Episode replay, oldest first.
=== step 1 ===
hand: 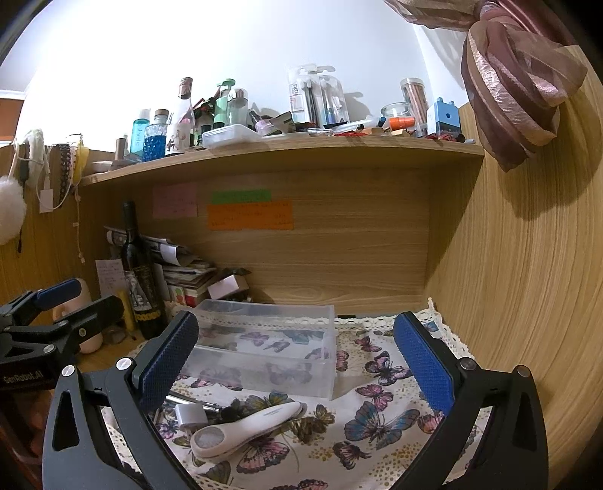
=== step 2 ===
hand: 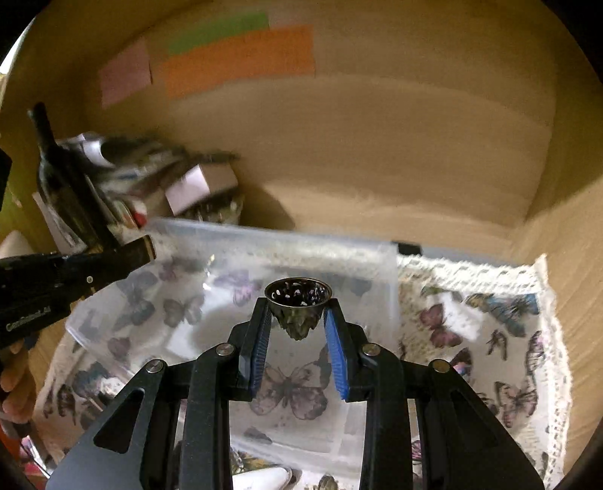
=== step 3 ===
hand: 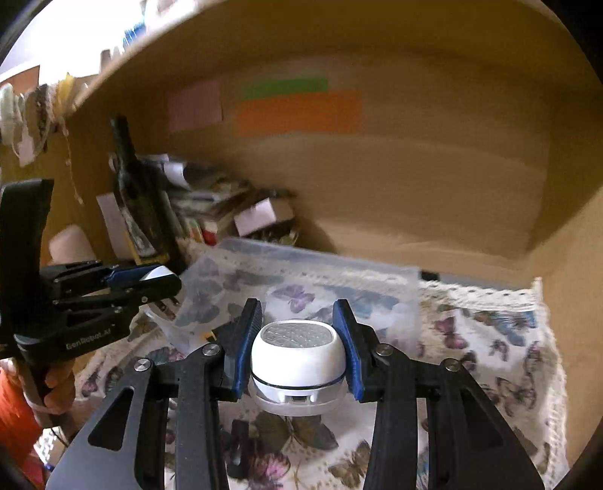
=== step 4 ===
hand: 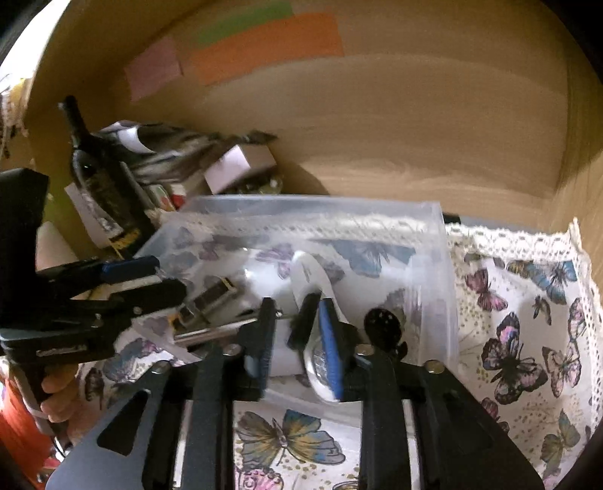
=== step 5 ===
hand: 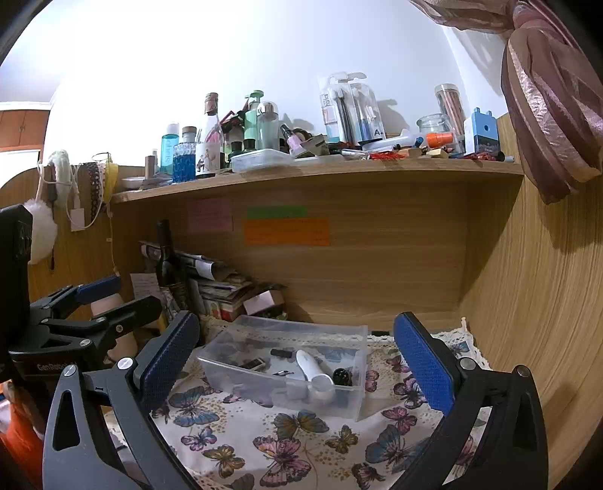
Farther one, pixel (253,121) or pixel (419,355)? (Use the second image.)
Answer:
pixel (253,121)
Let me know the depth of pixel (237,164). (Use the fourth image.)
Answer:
10.3 in
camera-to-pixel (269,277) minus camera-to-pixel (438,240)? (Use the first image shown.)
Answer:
4.8 in
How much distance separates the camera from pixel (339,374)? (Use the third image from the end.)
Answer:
3.1 in
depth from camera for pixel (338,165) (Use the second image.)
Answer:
10.5 in
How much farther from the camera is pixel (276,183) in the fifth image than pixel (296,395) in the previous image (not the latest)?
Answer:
8.3 in
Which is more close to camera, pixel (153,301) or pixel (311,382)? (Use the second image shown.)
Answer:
pixel (311,382)
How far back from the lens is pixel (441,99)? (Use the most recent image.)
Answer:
12.6 in
